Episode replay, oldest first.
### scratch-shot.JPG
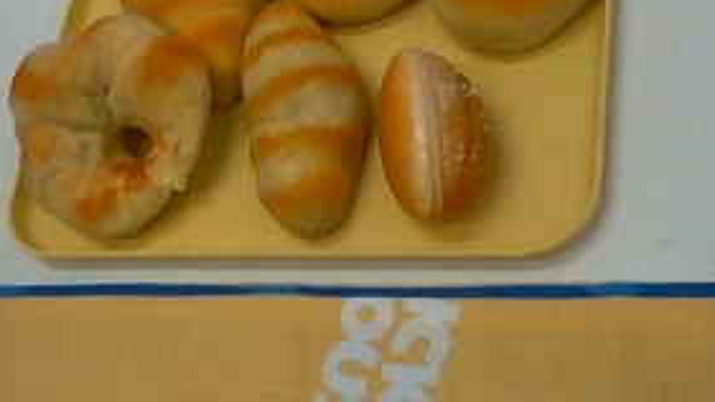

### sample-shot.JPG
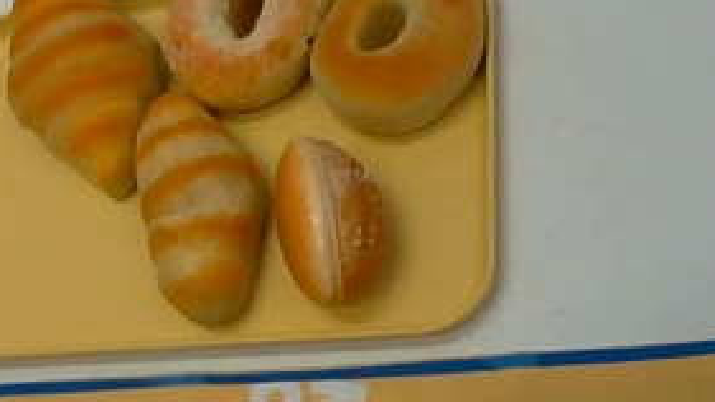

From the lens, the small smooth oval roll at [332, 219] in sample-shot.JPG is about 436 mm away.
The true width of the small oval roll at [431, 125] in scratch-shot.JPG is 45 mm.
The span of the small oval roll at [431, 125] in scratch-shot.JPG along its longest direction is 74 mm.
